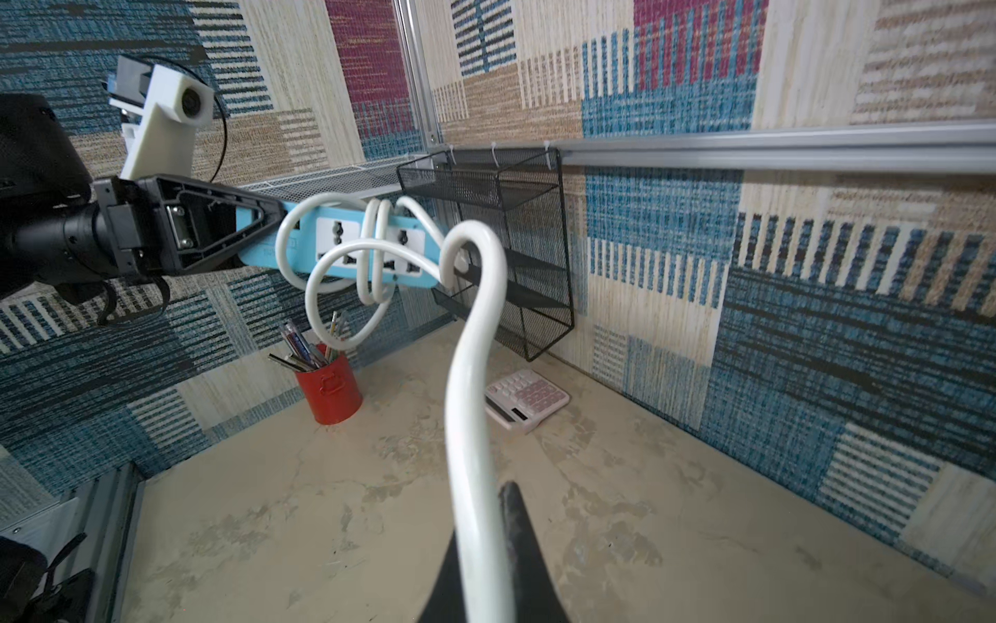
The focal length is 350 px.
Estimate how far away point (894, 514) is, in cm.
37.9
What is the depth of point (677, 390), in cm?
54.9
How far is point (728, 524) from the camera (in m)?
0.416
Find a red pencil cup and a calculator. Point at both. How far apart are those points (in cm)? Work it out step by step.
Red pencil cup: pixel (330, 388), depth ≈ 63.2 cm
Calculator: pixel (523, 396), depth ≈ 61.7 cm
Gap in the image plane ≈ 34.8 cm
Depth gap = 63.2 − 61.7 = 1.5 cm
Straight-line distance = √(gap in the image plane² + depth gap²) = √(34.8² + 1.5²) = 34.8 cm
